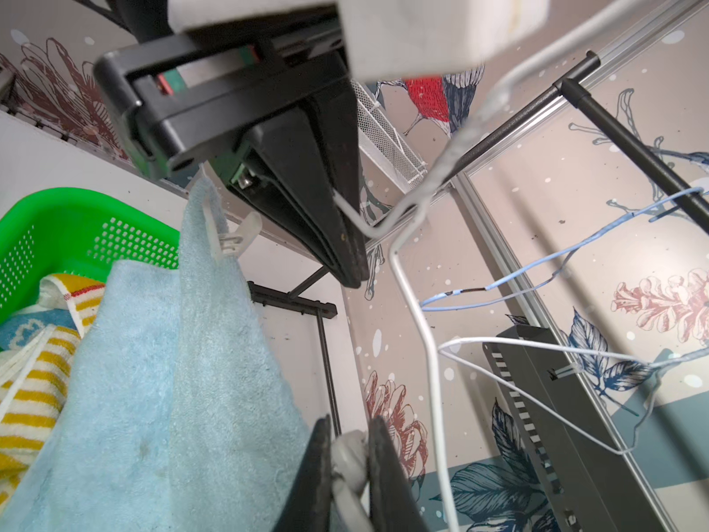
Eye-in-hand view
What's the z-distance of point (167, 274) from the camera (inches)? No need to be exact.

Estimated at 11 in.

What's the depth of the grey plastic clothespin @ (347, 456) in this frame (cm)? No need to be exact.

It's 8 cm away.

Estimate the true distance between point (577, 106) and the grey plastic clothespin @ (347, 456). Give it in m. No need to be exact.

Approximately 0.47 m.

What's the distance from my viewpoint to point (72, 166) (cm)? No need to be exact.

Somewhere near 44 cm.

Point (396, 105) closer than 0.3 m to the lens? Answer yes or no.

no

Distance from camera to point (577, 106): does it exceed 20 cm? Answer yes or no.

yes

